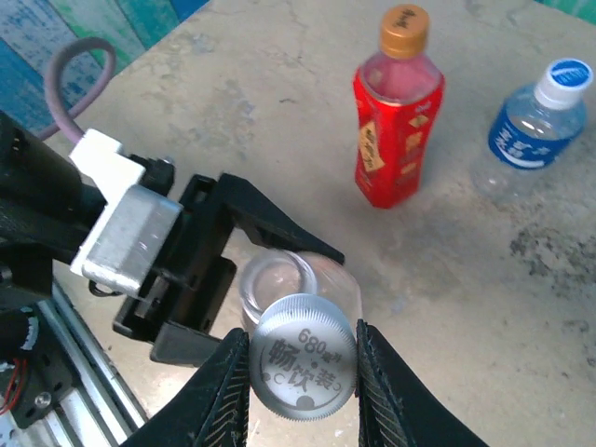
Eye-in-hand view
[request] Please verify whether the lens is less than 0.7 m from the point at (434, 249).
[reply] Yes.
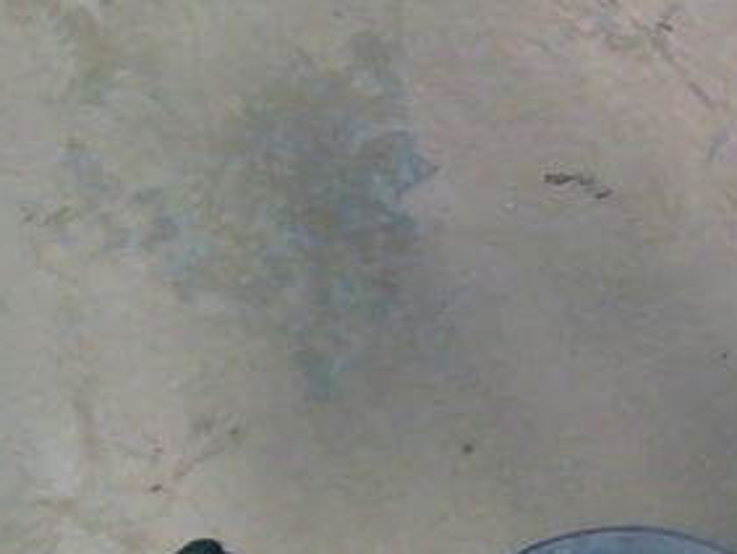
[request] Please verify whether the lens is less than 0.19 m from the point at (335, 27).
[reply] No.
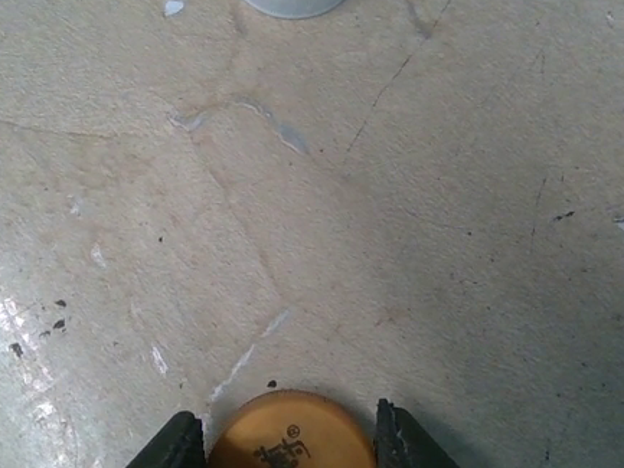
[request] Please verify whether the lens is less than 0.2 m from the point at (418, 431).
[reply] Yes.
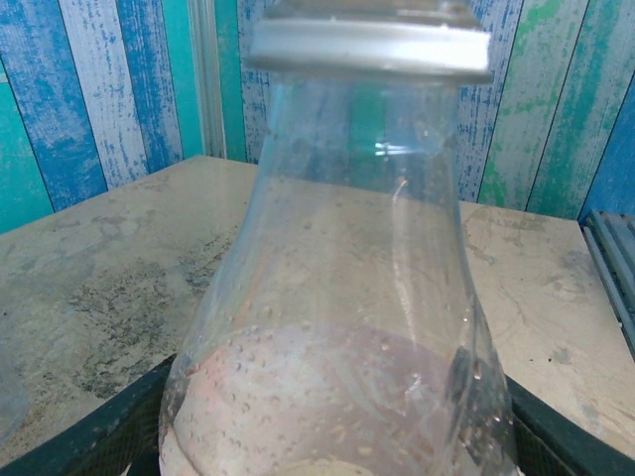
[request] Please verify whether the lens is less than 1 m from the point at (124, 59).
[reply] Yes.
